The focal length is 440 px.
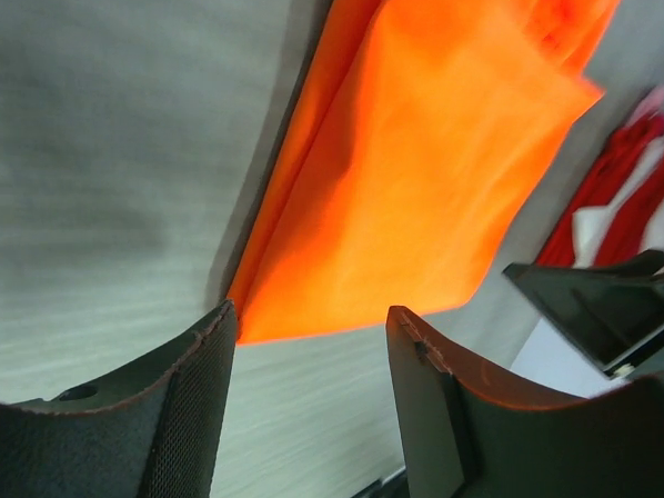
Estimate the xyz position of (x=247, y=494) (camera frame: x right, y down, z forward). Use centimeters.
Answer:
(-5.9, 17.0, 29.8)

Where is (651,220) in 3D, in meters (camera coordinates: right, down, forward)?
(0.311, -0.028, 0.426)

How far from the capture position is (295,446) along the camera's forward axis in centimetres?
31.3

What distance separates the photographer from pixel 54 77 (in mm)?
109

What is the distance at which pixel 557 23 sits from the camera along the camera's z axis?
0.218m

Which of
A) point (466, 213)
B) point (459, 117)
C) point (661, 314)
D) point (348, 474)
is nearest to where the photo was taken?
point (459, 117)

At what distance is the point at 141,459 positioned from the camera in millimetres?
65

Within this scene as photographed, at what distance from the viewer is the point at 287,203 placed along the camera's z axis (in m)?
0.172

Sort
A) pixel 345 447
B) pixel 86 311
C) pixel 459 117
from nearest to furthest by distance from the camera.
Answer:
pixel 86 311
pixel 459 117
pixel 345 447

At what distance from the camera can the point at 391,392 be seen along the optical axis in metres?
0.396

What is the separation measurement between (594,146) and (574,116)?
8.10 inches

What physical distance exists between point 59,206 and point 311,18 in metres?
0.102

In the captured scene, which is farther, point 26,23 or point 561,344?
point 561,344

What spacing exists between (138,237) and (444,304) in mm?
217

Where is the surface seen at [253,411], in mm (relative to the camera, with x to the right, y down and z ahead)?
(-46, 95, 252)

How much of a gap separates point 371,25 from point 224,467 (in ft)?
0.818

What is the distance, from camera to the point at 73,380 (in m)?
0.157

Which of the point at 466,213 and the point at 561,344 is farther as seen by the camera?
the point at 561,344

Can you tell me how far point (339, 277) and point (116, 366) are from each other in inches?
3.81

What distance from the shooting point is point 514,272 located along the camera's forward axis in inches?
13.53

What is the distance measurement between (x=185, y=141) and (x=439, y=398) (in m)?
0.110

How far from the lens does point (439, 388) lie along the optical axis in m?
0.085

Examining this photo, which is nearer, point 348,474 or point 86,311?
point 86,311
